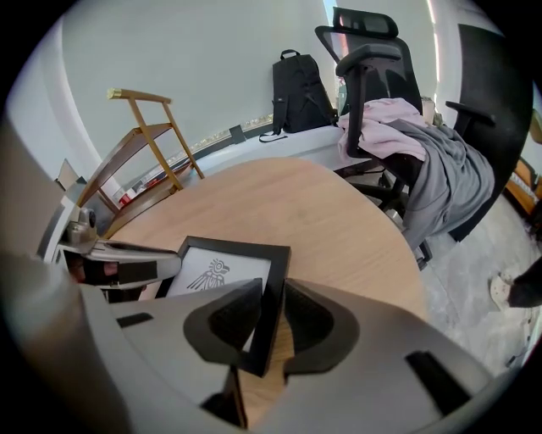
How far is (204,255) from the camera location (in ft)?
0.462

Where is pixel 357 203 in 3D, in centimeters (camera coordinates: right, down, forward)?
(11.7, -2.0, 15.7)

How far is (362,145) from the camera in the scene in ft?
1.074

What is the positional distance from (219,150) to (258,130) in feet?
1.013

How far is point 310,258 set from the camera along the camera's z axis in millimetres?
126

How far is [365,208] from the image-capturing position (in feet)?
0.485

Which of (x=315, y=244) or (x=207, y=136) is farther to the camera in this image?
(x=207, y=136)

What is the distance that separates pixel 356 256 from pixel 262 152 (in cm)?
66.2

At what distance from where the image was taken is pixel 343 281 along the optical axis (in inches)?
4.07

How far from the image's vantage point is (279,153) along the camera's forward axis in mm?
665

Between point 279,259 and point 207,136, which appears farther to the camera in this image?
point 207,136

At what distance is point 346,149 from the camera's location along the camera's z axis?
40.6 cm

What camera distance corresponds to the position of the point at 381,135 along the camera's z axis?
0.756 feet

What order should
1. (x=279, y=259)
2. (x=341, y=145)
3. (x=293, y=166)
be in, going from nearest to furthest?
1. (x=279, y=259)
2. (x=293, y=166)
3. (x=341, y=145)

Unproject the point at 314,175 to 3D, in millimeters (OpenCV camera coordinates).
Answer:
(76, -77, 220)

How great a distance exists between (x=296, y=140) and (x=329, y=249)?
0.685 meters

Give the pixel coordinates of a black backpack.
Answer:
[296, 92]

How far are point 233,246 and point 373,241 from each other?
155mm
